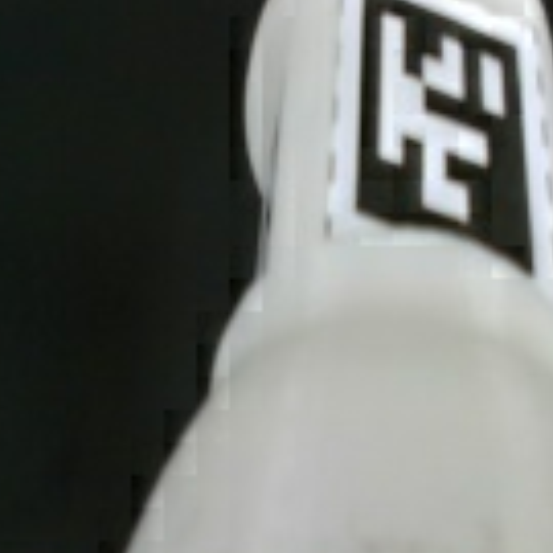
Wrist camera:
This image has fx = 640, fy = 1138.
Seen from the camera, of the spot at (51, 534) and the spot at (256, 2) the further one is the spot at (256, 2).
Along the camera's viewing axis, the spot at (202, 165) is 19.7 centimeters out.
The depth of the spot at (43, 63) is 19.9 centimeters.
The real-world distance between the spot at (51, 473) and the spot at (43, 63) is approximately 7.0 centimeters.
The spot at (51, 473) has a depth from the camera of 17.3 centimeters.
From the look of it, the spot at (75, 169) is 19.3 centimeters from the camera.
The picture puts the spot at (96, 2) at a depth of 20.6 centimeters.
